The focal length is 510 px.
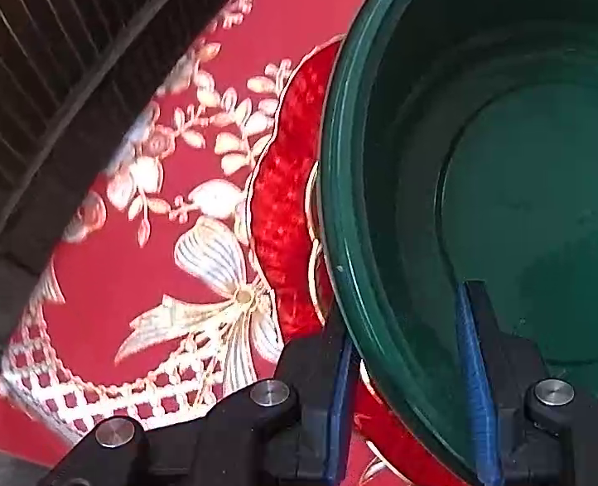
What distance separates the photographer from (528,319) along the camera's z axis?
0.484ft

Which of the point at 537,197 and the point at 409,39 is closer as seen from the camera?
the point at 409,39

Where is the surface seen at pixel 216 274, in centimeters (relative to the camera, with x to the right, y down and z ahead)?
(-3.3, 1.3, 20.0)

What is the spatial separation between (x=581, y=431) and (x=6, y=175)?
1.612 ft

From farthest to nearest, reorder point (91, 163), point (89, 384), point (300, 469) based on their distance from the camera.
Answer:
point (91, 163)
point (89, 384)
point (300, 469)

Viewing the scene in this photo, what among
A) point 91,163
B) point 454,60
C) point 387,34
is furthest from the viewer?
point 91,163

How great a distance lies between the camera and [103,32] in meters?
0.465

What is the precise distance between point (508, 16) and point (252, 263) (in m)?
0.130

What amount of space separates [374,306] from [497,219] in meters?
0.076

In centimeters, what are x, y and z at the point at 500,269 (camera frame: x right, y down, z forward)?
(6.2, 0.9, 15.0)

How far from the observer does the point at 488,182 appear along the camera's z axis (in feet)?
0.501

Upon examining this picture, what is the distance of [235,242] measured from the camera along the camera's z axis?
0.204 m

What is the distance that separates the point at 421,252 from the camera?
147 millimetres

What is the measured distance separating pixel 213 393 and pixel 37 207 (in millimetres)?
388

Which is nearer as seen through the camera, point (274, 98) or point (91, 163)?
point (274, 98)

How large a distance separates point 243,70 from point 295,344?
0.164 metres

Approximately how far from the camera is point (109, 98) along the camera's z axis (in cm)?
51.6

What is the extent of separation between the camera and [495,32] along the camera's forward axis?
14.3 centimetres

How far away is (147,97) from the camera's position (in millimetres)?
583

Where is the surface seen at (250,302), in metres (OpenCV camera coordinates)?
(-0.019, 0.023, 0.197)

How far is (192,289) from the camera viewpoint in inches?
7.83

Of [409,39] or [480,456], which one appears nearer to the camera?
[480,456]

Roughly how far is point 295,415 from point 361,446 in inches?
4.31
